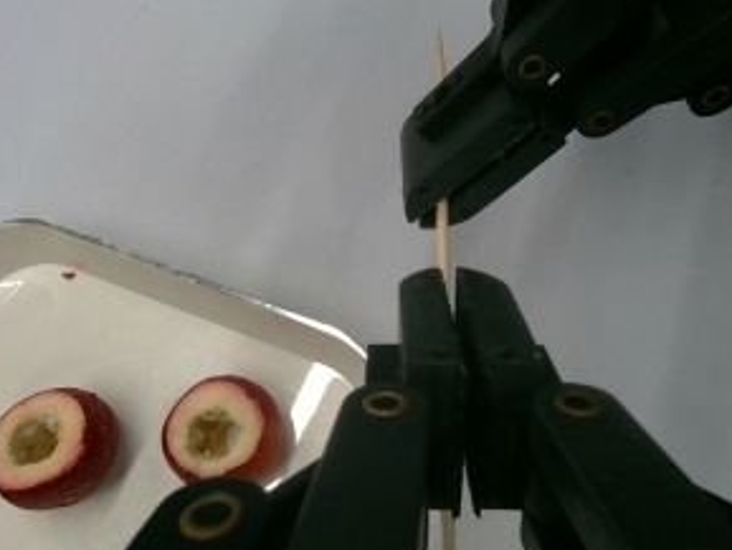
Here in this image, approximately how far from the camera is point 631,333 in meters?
0.166

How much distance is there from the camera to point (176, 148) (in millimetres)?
202

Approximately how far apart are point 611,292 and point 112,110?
0.189m

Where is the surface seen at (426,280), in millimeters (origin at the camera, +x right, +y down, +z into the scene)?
(11, 1, 101)

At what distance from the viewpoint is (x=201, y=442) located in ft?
0.474

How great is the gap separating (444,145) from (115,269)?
0.365ft

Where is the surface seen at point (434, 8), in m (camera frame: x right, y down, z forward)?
(0.027, -0.105, 0.217)

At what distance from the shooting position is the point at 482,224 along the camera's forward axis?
18.3 cm

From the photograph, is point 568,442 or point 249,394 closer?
point 568,442

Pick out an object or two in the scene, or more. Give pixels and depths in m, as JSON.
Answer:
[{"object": "glossy white rounded tray", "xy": [127, 328], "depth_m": 0.176}]

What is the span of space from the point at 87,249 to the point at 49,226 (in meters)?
0.013

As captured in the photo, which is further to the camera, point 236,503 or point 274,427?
point 274,427

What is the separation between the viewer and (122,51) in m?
0.220

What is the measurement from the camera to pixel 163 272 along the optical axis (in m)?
0.164

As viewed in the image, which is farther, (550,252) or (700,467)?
(550,252)

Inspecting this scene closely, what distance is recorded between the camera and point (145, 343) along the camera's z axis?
0.173 m

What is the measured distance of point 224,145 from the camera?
0.659 feet

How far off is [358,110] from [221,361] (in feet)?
0.332
